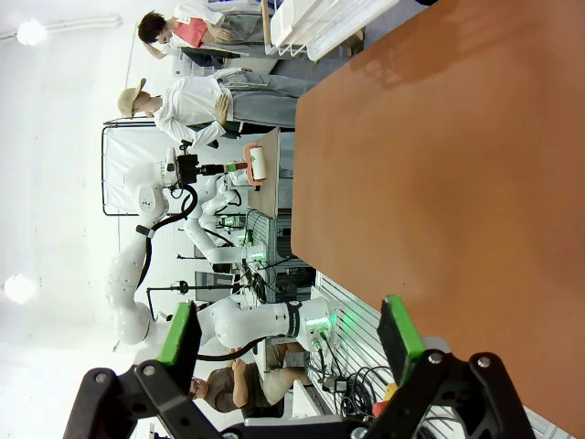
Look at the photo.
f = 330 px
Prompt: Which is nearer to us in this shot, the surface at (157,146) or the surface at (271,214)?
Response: The surface at (271,214)

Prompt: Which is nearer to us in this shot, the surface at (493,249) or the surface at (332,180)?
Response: The surface at (493,249)

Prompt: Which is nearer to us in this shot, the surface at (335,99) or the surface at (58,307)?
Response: The surface at (335,99)

